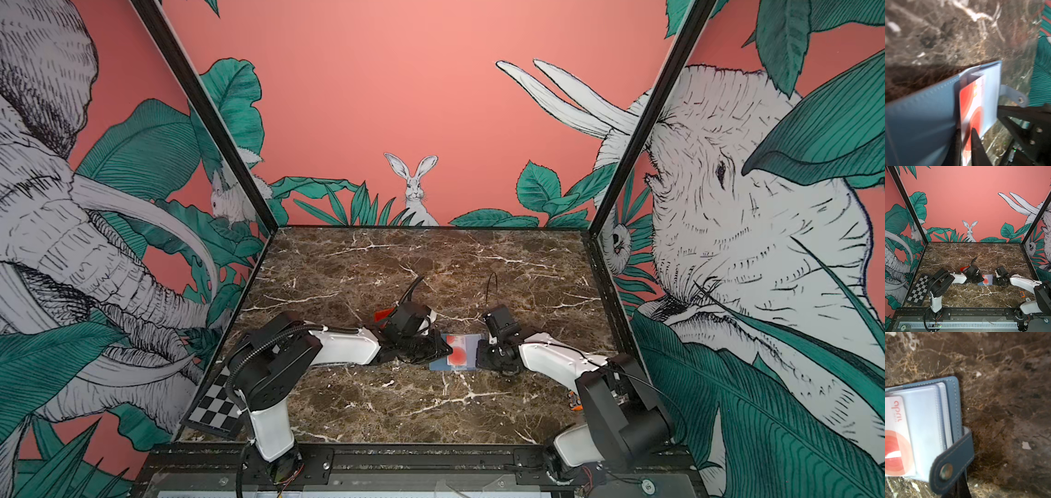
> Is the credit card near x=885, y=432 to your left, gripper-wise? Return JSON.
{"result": true}
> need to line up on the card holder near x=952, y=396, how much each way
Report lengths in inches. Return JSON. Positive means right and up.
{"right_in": 0.0, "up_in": 2.6}
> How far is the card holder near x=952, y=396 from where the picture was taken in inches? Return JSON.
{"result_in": 3.1}
